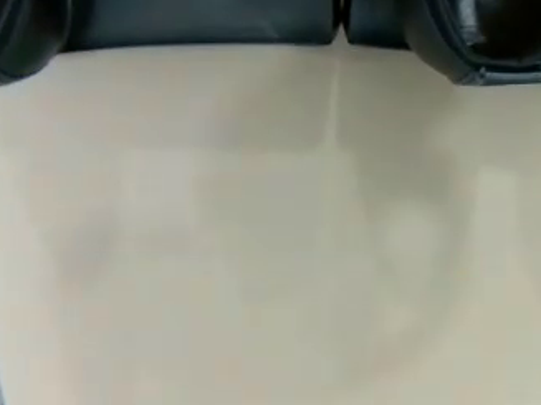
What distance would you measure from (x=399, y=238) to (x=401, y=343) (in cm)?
7.5

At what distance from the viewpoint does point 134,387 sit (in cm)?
43.0

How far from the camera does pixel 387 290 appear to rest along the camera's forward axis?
1.279 ft

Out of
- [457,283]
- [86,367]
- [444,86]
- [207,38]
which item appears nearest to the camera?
[207,38]

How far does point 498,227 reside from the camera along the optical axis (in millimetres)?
371

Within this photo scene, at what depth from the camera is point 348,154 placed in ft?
1.22

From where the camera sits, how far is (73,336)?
0.43m

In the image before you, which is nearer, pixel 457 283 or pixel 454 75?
pixel 454 75

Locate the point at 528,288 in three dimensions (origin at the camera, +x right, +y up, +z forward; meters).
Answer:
(0.174, -0.056, 0.378)

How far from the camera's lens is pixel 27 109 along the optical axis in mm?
390

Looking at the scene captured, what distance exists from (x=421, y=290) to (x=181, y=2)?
236mm

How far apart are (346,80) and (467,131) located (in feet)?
0.27

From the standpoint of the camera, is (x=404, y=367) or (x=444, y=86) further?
(x=404, y=367)

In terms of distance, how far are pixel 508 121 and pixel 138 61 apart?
9.31 inches

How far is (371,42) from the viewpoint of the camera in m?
0.29

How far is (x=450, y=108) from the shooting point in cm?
35.8

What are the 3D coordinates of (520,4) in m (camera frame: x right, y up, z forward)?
(0.098, 0.083, 0.220)

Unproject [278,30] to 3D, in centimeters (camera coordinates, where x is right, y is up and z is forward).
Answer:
(0.3, 8.8, 29.9)

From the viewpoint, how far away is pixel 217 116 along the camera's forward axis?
0.38 metres

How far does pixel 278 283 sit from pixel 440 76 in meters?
0.17

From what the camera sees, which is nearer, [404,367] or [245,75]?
[245,75]

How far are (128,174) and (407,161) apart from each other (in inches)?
7.12

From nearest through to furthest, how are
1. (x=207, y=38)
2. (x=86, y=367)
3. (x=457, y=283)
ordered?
(x=207, y=38), (x=457, y=283), (x=86, y=367)
